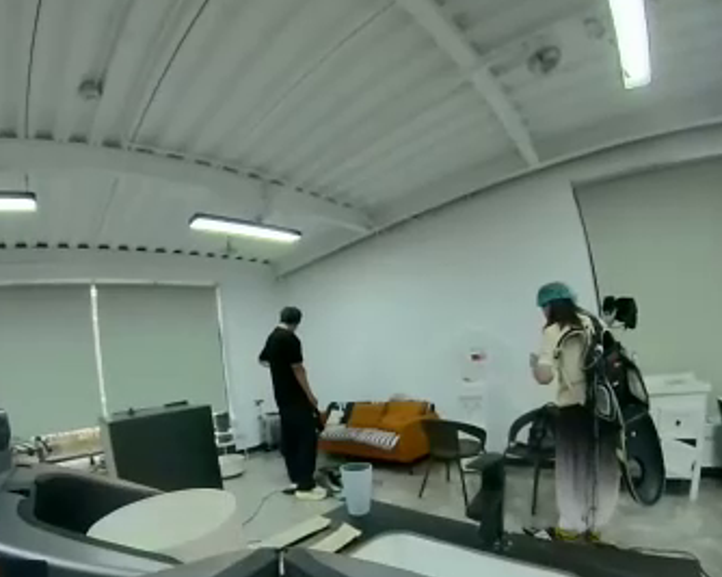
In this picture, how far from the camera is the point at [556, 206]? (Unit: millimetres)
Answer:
2828 mm
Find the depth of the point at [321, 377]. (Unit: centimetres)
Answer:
417.4 cm
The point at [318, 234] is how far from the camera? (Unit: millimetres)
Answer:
4186 mm
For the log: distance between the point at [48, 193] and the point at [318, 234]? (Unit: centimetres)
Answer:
292.7 cm
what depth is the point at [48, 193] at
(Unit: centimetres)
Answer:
194.4 cm
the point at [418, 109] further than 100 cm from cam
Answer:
yes
